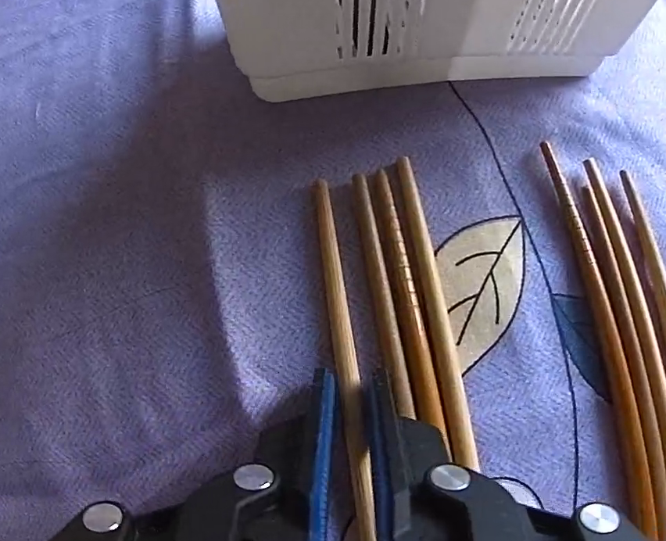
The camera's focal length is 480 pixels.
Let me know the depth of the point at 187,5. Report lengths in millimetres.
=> approximately 167 millimetres
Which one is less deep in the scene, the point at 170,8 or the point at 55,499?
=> the point at 55,499
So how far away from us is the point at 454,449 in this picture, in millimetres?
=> approximately 121 millimetres
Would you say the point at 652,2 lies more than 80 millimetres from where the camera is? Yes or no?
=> yes
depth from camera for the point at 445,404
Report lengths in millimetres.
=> approximately 125 millimetres
